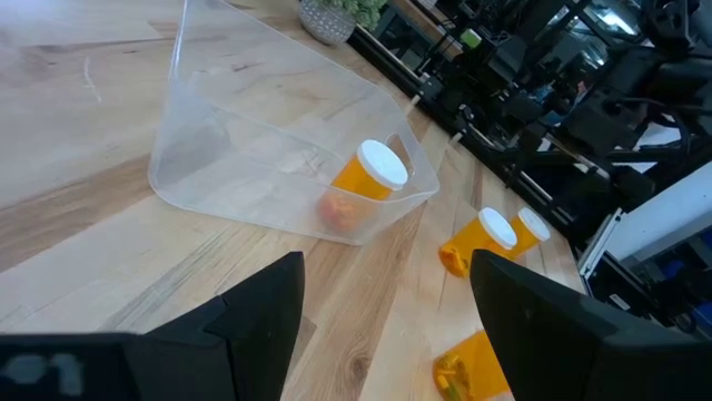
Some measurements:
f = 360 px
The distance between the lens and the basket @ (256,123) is 0.333m.
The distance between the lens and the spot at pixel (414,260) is 0.346m.
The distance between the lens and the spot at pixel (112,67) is 0.267m.
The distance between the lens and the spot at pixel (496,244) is 0.336m.
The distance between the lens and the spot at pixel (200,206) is 0.232m.
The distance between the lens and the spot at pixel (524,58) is 0.611m.
